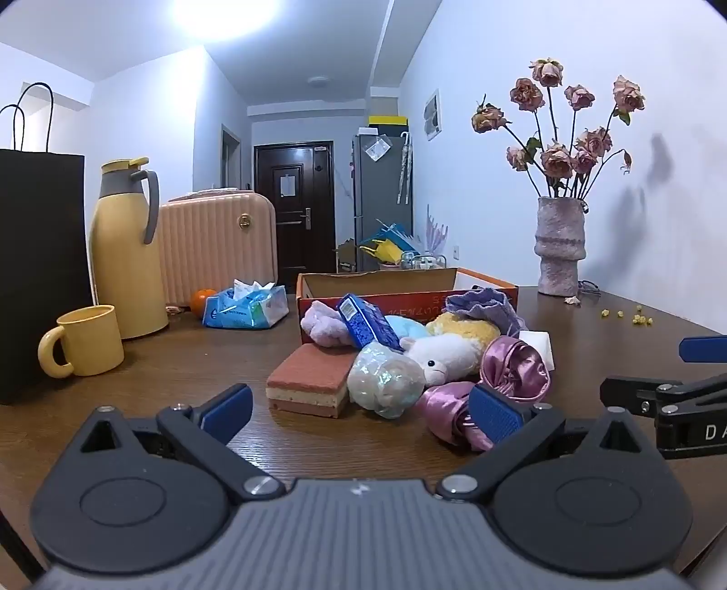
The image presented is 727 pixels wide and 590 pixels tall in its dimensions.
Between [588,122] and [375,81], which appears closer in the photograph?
[588,122]

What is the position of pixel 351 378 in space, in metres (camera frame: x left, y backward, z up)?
(0.009, -0.280, -0.063)

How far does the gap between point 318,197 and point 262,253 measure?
14.060 ft

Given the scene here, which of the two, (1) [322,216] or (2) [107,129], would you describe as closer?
(2) [107,129]

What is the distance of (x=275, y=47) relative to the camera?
100.01 inches

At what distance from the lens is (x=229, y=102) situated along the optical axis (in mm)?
3239

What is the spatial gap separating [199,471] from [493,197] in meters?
1.679

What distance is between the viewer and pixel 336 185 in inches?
182.44

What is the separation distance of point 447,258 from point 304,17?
7.664 ft

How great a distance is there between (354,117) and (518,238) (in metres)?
3.939

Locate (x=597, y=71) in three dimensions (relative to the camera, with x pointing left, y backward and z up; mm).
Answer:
(-678, -621, 668)

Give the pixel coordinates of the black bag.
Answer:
(41, 272)

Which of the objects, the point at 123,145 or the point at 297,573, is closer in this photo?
the point at 297,573

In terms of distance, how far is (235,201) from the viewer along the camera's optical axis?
0.620 meters

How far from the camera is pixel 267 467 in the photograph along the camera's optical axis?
0.714ft

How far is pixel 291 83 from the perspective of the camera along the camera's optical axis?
3473mm

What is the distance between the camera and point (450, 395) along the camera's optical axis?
0.231 m

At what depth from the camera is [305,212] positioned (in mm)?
4719

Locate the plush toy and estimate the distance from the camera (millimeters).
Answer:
(443, 359), 323 millimeters
